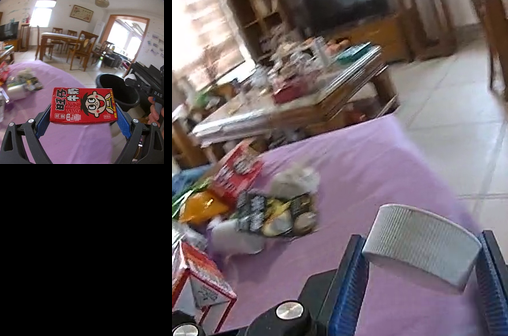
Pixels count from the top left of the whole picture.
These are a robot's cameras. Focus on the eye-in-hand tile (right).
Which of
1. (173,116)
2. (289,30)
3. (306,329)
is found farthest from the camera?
(289,30)

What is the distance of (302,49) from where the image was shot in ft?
7.873

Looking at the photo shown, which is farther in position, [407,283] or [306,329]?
[407,283]

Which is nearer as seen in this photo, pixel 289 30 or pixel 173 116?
pixel 173 116

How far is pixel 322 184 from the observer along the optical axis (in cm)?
42.9

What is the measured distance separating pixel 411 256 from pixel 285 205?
0.316 meters

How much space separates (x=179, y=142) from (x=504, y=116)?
257.9 cm

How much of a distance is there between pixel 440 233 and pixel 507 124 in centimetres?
177.9

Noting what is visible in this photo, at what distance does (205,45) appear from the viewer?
12.644 feet

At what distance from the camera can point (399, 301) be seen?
0.773 feet

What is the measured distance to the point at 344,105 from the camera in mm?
2020

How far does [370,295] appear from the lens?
253mm

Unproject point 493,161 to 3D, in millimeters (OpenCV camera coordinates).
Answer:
(682, -28, 1484)

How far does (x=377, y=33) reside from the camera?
3.226 metres

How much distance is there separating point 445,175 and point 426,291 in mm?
1394

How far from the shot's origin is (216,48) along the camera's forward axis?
156.21 inches

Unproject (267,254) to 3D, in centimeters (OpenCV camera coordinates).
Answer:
(-7.8, 9.0, 36.4)
